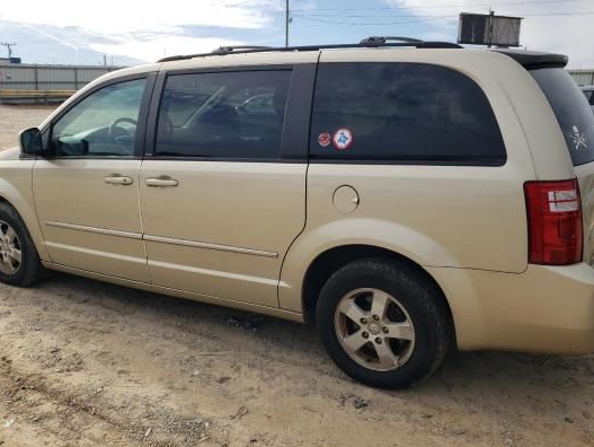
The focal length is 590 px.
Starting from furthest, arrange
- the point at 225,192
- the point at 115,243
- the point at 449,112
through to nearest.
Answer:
1. the point at 115,243
2. the point at 225,192
3. the point at 449,112

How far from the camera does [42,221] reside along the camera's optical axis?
4420 millimetres

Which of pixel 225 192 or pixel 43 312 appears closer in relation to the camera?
pixel 225 192

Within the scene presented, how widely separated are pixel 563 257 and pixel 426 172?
2.39 feet

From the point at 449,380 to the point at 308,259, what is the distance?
105 centimetres

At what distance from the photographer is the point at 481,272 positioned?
2.77 meters

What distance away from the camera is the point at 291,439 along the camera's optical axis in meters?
2.80

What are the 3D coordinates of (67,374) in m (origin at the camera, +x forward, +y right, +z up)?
(3.42, -1.33, -0.87)

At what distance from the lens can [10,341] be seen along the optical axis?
3.84 meters

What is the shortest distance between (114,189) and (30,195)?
37.1 inches

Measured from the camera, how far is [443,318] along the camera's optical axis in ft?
9.66

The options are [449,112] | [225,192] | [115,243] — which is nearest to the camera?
[449,112]

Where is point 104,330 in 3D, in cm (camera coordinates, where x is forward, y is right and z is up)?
(401, -131, -73)

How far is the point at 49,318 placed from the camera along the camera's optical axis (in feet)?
13.8

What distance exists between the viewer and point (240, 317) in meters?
4.20

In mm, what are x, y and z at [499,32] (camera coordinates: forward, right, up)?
(6084, 2123, 1999)

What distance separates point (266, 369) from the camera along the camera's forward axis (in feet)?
11.4

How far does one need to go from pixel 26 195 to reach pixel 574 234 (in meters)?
3.79

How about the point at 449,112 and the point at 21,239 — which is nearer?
the point at 449,112

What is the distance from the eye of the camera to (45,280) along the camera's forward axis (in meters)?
4.94

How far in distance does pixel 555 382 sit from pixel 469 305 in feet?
2.97

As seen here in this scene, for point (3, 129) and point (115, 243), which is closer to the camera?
point (115, 243)

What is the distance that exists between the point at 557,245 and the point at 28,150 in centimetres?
361
